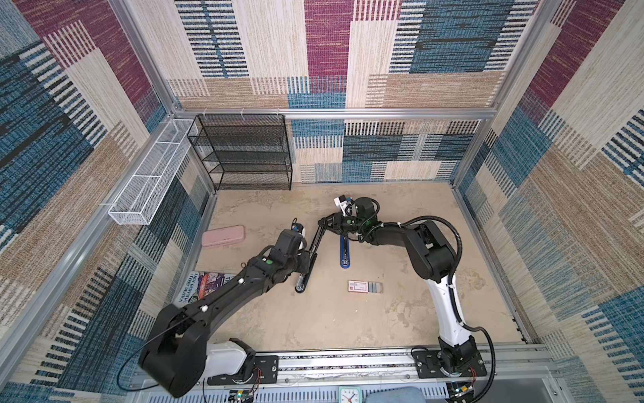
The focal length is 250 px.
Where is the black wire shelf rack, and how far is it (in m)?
(241, 152), 1.135 m
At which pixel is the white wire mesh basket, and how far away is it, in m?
(143, 195), 0.732 m
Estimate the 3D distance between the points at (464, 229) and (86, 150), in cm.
128.0
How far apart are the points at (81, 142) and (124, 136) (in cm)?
14.7
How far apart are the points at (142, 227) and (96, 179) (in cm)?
20.4
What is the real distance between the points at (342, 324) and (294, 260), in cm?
29.1
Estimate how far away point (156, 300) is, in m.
0.847
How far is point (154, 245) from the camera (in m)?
0.847
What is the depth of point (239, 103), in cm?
94.7
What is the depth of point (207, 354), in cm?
45.1
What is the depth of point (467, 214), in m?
1.190
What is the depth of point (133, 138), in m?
0.768
